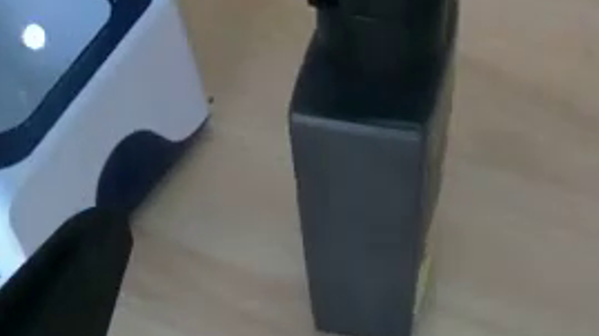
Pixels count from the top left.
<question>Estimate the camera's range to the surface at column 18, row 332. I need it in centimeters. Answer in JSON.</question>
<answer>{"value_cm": 9.2}</answer>
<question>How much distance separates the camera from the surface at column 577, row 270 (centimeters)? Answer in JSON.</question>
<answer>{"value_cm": 24.8}</answer>
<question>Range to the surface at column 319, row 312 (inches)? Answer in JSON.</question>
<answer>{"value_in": 9.0}</answer>
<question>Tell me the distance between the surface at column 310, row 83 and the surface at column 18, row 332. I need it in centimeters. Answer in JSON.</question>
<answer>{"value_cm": 9.7}</answer>
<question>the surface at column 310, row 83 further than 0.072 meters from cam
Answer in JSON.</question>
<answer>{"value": true}</answer>
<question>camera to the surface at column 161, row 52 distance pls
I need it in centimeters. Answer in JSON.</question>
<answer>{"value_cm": 27.1}</answer>
